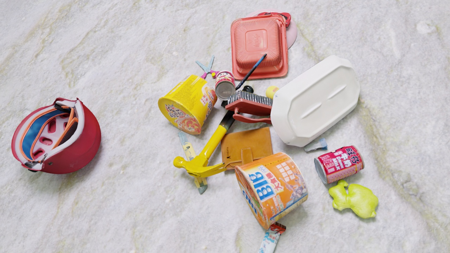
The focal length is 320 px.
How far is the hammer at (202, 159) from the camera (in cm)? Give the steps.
Edge pixels: (252, 87), (175, 166)
Physical size across the line of sight ≈ 28.6 cm
Size in the image = √((252 - 175)² + (166 - 87)²) = 110 px
Depth = focal length · physical size / size in the image = 320 · 28.6 / 110 = 83.2 cm
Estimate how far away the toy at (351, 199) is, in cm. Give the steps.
Edge pixels: (328, 189), (377, 205)
Physical size across the line of sight ≈ 11.4 cm
Size in the image = √((377 - 328)² + (205 - 189)²) = 52 px
Depth = focal length · physical size / size in the image = 320 · 11.4 / 52 = 70.2 cm
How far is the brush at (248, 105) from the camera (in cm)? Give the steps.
Edge pixels: (224, 107), (270, 118)
Physical size across the line of sight ≈ 11.9 cm
Size in the image = √((270 - 224)² + (118 - 107)²) = 47 px
Depth = focal length · physical size / size in the image = 320 · 11.9 / 47 = 81.0 cm
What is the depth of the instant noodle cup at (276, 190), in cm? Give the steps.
Edge pixels: (236, 166), (268, 228)
Physical size across the line of sight ≈ 15.5 cm
Size in the image = √((268 - 236)² + (228 - 166)²) = 70 px
Depth = focal length · physical size / size in the image = 320 · 15.5 / 70 = 70.9 cm
